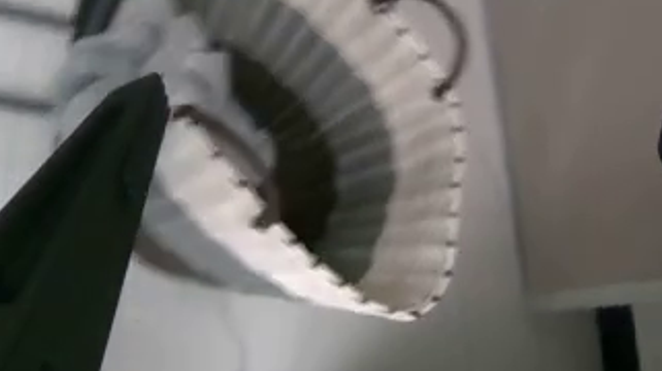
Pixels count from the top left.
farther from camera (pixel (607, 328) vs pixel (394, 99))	pixel (607, 328)
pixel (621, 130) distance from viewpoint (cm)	121
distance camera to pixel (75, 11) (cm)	107
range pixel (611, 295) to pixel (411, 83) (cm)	64
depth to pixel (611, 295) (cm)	121
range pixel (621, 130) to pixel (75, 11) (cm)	97
